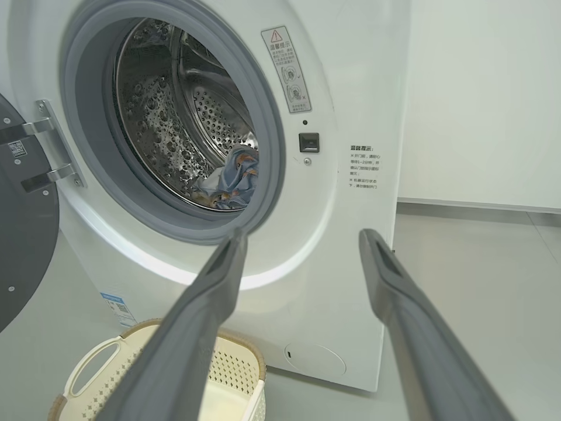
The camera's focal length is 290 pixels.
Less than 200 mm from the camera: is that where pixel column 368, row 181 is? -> no
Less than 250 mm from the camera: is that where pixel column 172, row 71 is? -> no
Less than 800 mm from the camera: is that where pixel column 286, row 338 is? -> yes
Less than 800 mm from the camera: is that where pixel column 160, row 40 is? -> yes
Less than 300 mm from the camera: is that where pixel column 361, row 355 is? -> no
